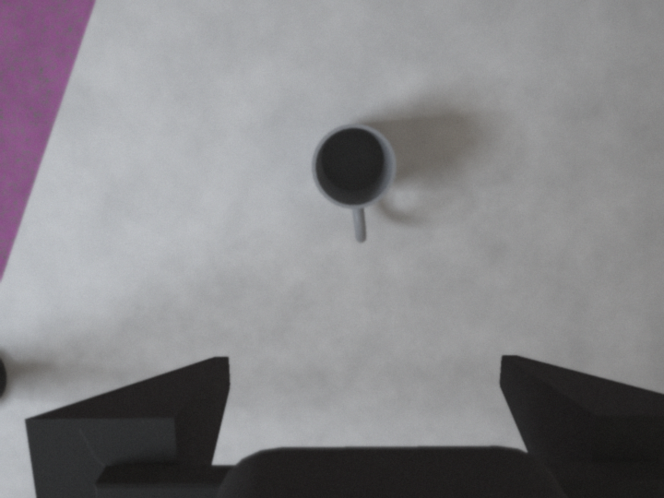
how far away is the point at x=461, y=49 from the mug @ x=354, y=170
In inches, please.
5.8 inches

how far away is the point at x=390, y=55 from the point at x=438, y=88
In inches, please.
2.1 inches

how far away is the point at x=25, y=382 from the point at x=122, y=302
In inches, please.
5.7 inches

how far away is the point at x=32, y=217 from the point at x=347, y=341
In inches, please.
13.4 inches

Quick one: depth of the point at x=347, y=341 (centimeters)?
56.8 centimeters

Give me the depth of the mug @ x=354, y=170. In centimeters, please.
52.5 centimeters

